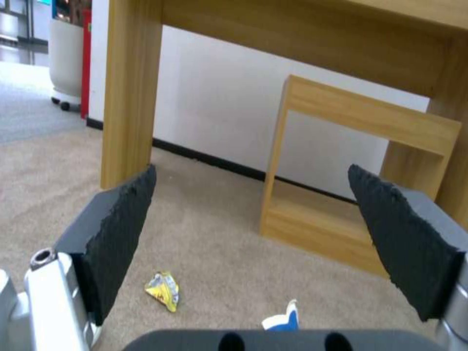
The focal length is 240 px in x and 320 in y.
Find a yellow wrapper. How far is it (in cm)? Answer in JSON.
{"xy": [163, 289], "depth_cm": 53.3}
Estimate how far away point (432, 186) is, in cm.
73.5
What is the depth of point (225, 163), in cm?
143.8
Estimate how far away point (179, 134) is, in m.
1.46
